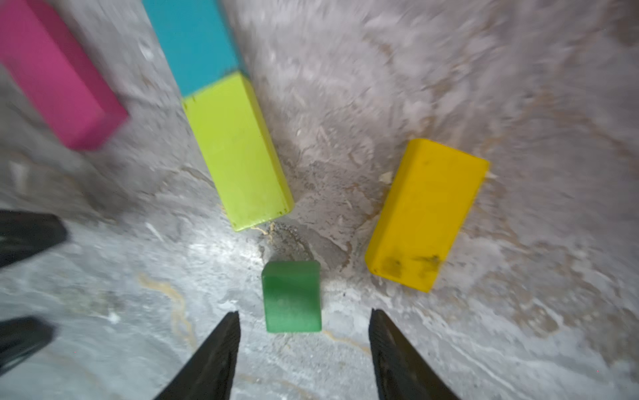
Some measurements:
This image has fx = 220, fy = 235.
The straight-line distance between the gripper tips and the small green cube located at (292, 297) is 0.016 m.
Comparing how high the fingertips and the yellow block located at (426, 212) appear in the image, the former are lower.
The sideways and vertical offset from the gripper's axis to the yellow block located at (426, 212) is 0.052 m right and 0.038 m up.
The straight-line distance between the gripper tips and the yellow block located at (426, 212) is 0.069 m.
